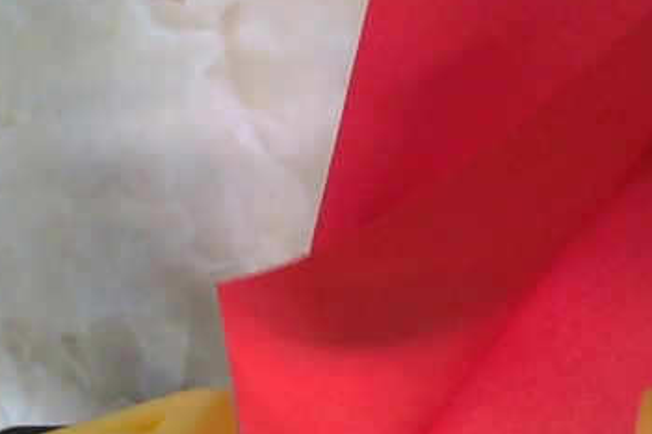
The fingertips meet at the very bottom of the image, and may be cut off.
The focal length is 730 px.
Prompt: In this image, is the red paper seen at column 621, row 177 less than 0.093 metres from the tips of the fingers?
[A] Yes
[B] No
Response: [A] Yes

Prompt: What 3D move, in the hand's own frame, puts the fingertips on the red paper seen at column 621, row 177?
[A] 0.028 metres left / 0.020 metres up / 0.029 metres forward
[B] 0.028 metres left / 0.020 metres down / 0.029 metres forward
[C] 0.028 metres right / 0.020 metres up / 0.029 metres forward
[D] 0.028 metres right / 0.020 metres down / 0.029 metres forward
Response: [C] 0.028 metres right / 0.020 metres up / 0.029 metres forward

